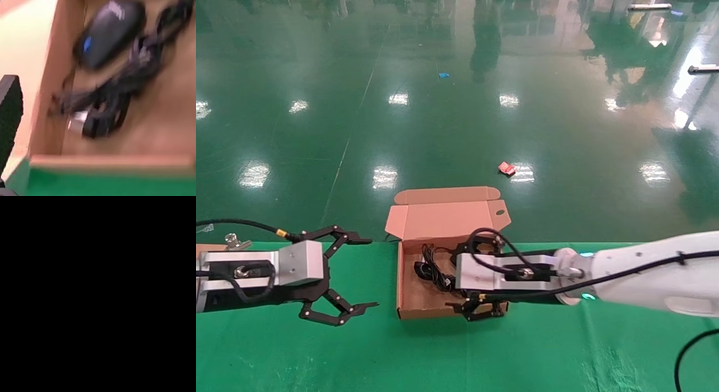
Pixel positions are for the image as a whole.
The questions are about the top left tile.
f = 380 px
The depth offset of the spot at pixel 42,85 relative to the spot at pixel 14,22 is -12.2cm.
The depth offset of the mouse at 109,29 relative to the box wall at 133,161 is 8.3cm.
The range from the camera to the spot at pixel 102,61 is 44.6cm.
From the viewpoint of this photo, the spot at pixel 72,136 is 44.5cm away.
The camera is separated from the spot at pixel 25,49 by 50.8cm.
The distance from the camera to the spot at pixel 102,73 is 45.5cm.
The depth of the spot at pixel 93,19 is 45.5cm.
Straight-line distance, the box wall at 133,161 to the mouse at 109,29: 16.3cm.
